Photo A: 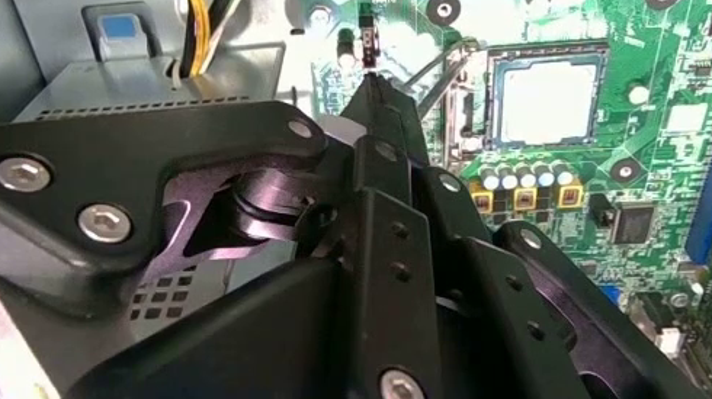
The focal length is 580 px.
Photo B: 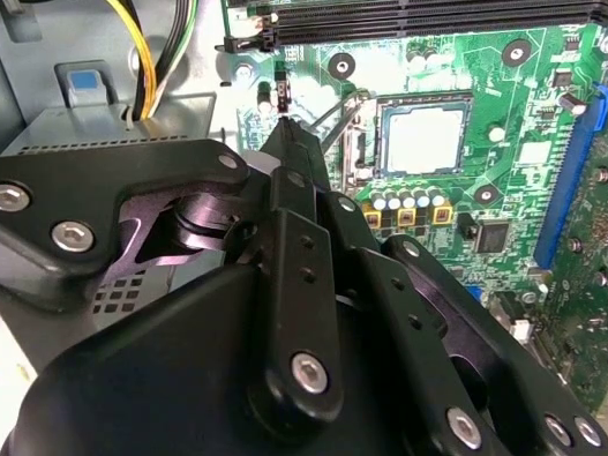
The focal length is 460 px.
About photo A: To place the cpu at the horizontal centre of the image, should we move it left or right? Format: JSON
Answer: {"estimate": "left"}
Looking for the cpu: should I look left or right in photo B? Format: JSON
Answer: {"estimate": "right"}
